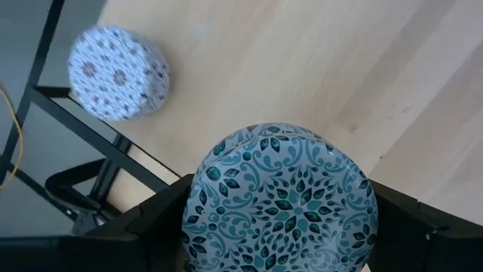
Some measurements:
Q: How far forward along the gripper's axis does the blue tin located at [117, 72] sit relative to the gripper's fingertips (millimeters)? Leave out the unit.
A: 61
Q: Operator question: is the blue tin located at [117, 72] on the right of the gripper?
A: no
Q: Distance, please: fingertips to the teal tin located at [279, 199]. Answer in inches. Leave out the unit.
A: 1.4
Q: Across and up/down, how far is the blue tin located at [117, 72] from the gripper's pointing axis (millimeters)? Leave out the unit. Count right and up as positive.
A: -90, 42
